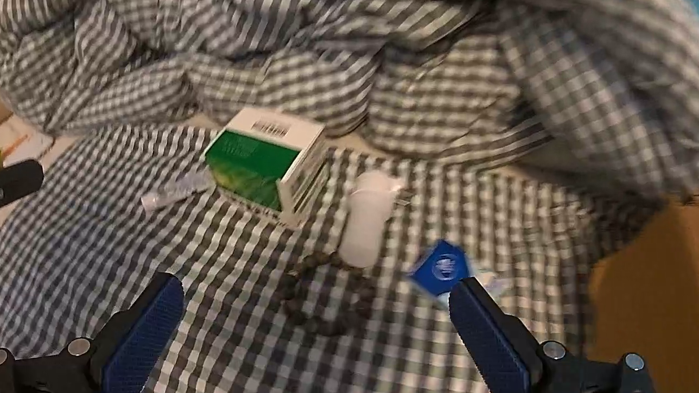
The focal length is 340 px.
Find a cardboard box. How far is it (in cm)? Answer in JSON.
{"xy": [268, 159], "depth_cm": 28.6}
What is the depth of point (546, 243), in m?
0.279
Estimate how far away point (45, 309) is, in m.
0.245
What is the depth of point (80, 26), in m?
0.378
